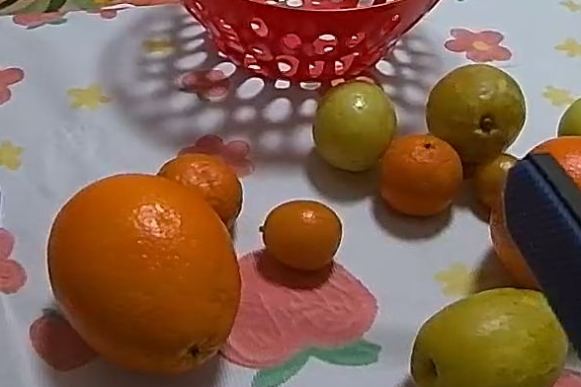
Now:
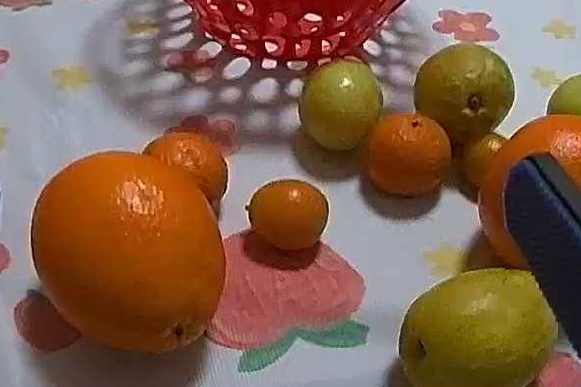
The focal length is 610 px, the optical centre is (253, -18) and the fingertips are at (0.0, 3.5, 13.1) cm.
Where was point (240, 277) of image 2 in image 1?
[255, 297]
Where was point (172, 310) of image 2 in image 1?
[188, 331]
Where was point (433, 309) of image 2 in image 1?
[445, 329]
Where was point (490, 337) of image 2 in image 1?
[501, 357]
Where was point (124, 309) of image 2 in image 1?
[140, 330]
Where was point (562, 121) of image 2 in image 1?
[574, 143]
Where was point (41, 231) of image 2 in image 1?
[58, 252]
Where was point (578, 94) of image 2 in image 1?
out of view
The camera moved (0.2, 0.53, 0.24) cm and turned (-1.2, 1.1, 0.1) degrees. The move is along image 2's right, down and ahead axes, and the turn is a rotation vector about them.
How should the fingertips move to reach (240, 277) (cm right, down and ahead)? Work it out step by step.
Same point in image 1: (255, 297)
Lens distortion: too large to triangulate
Estimated depth ≈ 25.9 cm
Right of the camera ≈ -0.6 cm
Down from the camera ≈ 13.7 cm
Offset = (right, down, depth) - fingertips = (-0.6, 13.7, 25.9) - (0.0, 3.5, 13.1) = (-0.6, 10.2, 12.8) cm
Between the fingers? no
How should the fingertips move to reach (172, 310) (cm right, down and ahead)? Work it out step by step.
Same point in image 1: (188, 331)
Lens distortion: too large to triangulate
Estimated depth ≈ 19.1 cm
Right of the camera ≈ -2.8 cm
Down from the camera ≈ 11.6 cm
Offset = (right, down, depth) - fingertips = (-2.8, 11.6, 19.1) - (0.0, 3.5, 13.1) = (-2.8, 8.1, 6.0) cm
Between the fingers? no
